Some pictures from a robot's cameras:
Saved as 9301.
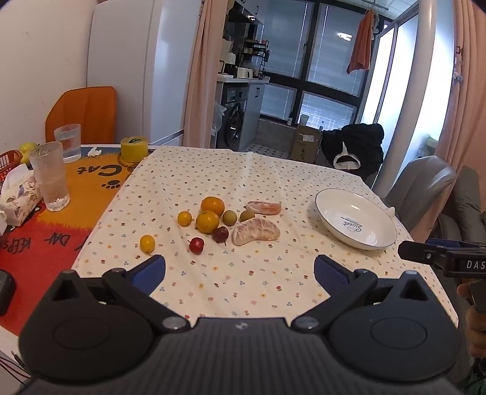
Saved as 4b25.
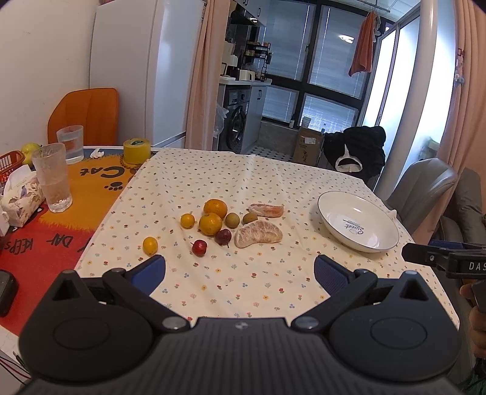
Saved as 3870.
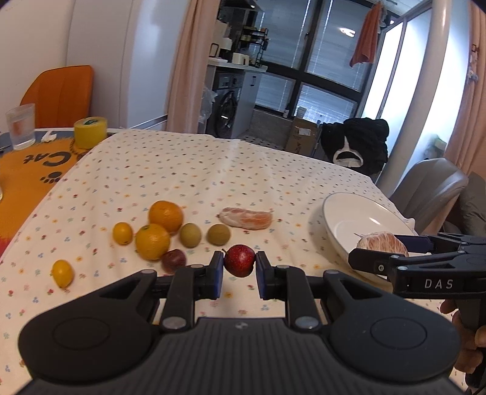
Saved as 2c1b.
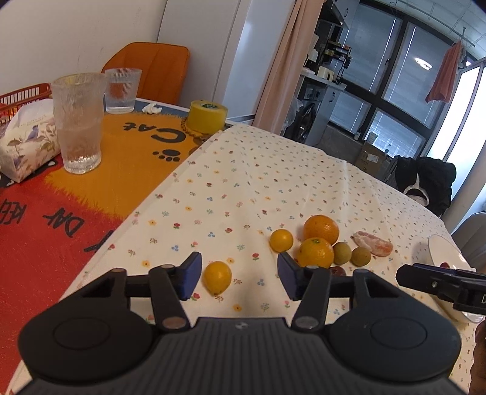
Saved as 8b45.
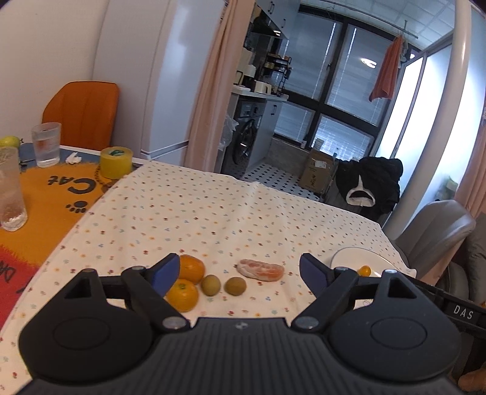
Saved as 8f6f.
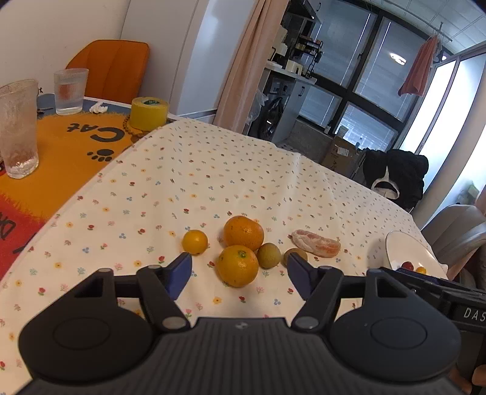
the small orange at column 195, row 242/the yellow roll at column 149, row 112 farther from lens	The yellow roll.
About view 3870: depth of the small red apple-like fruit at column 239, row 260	141 mm.
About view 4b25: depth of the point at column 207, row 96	1300 mm.
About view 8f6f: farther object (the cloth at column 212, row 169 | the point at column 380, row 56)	The point at column 380, row 56.
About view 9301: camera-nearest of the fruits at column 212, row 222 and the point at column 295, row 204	The fruits at column 212, row 222.
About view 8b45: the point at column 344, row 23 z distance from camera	1897 mm.
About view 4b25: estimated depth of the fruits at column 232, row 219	405 mm.
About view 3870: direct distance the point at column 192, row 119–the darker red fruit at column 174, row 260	1211 mm.
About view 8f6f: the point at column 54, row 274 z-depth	143 mm.
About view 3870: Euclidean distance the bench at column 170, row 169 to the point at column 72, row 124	771 mm.
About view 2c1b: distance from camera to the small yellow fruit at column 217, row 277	180 mm.
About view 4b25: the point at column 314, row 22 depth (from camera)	2086 mm.
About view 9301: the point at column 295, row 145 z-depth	2635 mm.
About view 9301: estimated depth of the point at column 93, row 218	360 mm.
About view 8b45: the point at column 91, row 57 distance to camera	831 mm.
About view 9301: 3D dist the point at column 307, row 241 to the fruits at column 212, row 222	178 mm.
